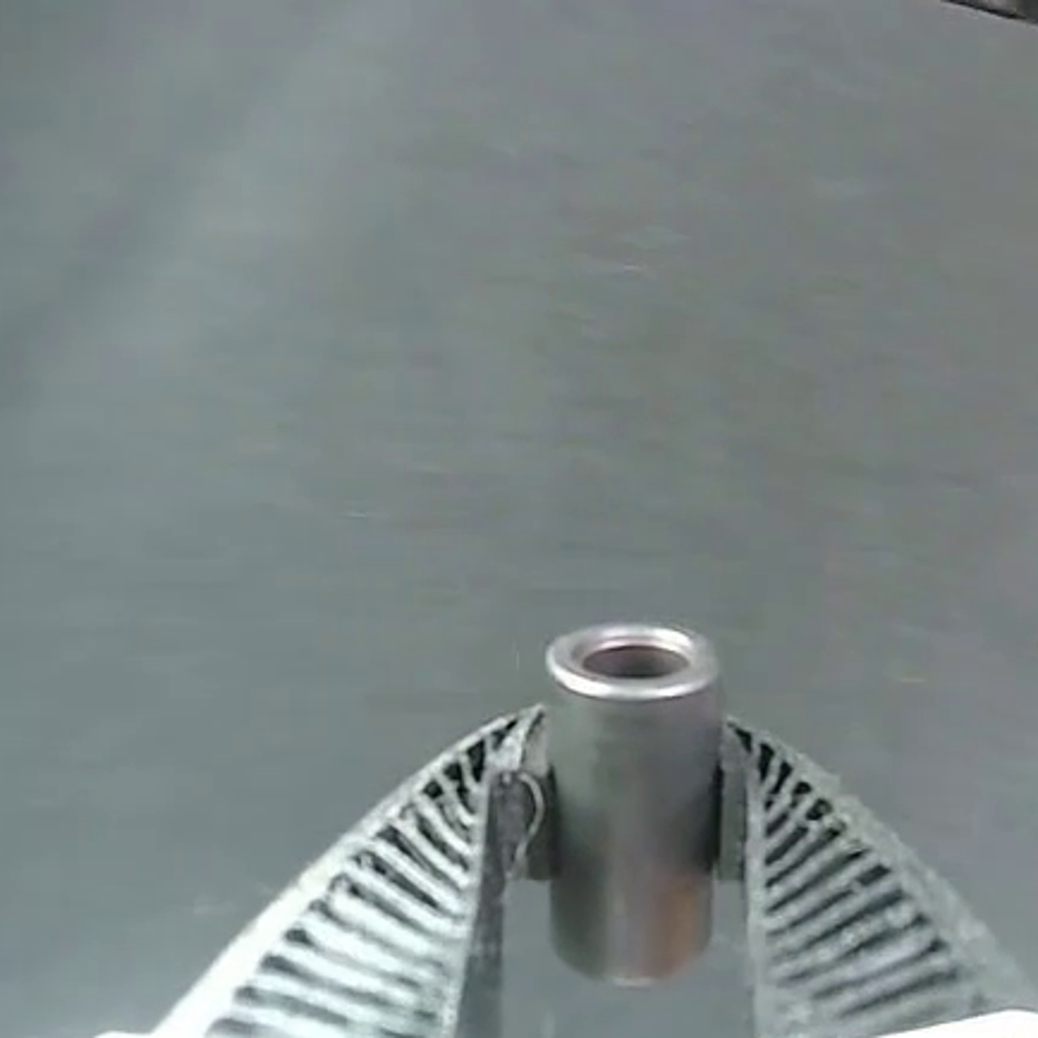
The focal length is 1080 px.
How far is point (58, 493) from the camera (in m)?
0.262
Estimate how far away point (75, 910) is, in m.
0.211
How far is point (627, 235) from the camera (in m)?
0.318
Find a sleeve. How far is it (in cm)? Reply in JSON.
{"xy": [632, 826], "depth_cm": 11.9}
